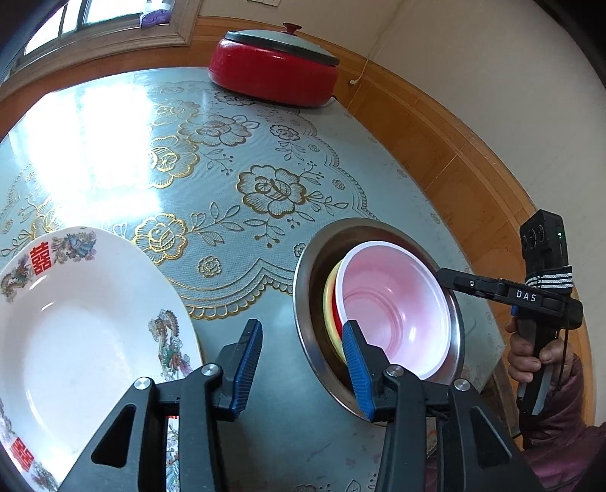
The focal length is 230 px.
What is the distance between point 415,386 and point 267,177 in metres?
0.28

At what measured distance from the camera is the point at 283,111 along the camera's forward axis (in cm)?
42.1

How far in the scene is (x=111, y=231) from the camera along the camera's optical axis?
6.70 inches

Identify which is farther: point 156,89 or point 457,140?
point 457,140

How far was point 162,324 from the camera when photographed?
11.3 centimetres

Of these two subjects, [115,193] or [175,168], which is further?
[175,168]

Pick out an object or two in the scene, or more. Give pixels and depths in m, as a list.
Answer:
- steel basin (303, 303): 0.135 m

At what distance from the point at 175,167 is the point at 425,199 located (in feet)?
1.52

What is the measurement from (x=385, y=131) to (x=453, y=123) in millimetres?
439

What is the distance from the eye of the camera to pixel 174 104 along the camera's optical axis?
12.46 inches

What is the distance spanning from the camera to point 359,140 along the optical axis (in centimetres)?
46.5

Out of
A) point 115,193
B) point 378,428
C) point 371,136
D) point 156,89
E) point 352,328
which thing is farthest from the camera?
point 371,136

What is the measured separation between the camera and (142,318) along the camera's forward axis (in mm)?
114

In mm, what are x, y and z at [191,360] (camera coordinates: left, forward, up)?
(58, 105, -51)

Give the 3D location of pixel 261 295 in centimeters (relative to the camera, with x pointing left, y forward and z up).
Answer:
(3.5, 20.0, -2.7)

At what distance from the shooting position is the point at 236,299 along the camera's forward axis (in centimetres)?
18.9

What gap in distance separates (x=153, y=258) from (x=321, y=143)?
0.35 metres

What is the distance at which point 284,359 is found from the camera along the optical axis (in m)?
0.18
